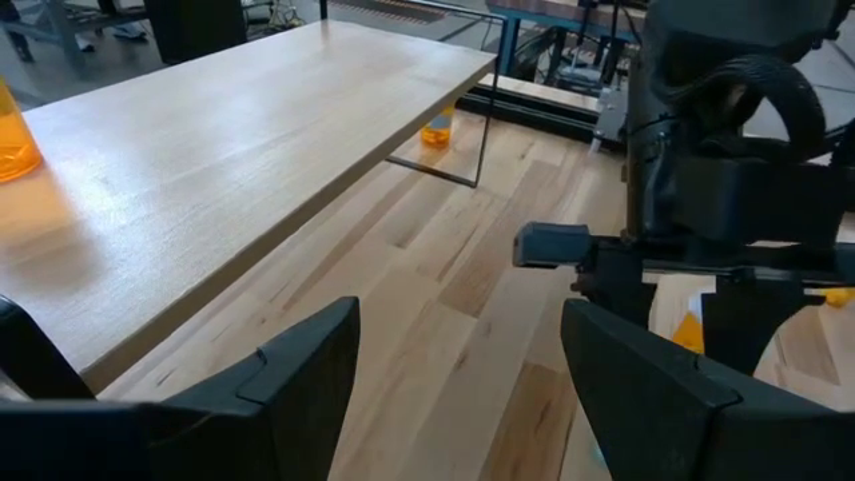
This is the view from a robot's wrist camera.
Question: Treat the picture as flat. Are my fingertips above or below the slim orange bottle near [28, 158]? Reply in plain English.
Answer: In the picture, the fingertips are below the slim orange bottle near [28, 158].

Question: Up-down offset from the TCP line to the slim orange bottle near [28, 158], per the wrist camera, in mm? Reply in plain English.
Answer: The slim orange bottle near [28, 158] is 23 millimetres up.

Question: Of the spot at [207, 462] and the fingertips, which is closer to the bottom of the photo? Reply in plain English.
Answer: The spot at [207, 462] is nearer the bottom of the photo than the fingertips.

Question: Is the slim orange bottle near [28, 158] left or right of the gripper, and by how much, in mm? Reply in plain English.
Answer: 207 millimetres left, more or less.

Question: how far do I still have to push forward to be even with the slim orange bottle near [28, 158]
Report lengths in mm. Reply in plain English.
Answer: About 114 millimetres, forward only.

